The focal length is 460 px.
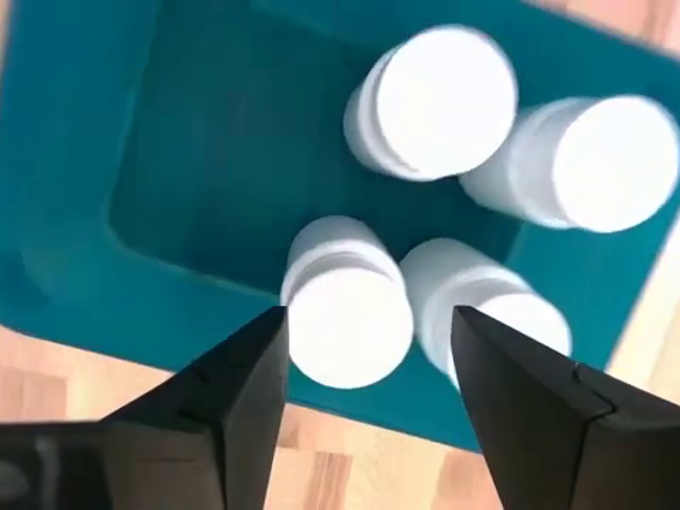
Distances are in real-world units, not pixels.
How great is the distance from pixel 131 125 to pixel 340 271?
112 mm

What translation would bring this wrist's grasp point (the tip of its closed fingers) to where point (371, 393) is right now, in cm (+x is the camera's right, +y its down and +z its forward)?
(0.0, 2.5, 3.6)

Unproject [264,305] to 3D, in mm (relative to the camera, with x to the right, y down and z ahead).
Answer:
(-32, 21, 193)

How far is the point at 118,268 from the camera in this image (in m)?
0.183

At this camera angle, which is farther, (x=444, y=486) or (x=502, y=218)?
(x=444, y=486)

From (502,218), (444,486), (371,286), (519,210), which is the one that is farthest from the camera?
(444,486)

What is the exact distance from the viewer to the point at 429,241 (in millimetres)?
190

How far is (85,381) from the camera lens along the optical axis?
19.7 cm

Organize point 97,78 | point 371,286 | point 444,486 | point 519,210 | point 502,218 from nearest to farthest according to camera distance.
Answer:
1. point 371,286
2. point 519,210
3. point 97,78
4. point 502,218
5. point 444,486

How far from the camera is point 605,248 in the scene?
151mm

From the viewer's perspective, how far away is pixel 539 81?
141mm

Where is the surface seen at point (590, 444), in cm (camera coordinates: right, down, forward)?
(3.3, 2.5, 6.0)

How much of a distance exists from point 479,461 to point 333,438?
72mm

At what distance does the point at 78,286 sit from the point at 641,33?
0.232 meters

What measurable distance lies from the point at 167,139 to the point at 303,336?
0.342ft

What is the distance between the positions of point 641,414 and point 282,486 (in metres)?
0.190

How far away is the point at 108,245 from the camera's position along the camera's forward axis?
18.4 cm

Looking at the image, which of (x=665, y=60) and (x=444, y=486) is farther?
(x=444, y=486)

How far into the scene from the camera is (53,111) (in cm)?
14.0

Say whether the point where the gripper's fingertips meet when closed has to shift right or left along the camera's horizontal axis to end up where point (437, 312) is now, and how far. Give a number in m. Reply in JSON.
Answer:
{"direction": "right", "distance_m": 0.020}

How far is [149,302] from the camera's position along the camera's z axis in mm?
166

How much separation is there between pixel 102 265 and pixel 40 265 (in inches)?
1.32

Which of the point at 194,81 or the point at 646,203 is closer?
the point at 646,203

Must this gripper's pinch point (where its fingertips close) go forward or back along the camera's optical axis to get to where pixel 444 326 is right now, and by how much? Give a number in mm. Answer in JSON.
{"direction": "forward", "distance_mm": 29}

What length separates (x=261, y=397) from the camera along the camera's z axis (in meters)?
0.078

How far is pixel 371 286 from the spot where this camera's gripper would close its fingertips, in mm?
13

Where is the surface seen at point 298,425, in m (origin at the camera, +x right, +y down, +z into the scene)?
(-0.019, 0.077, 0.209)
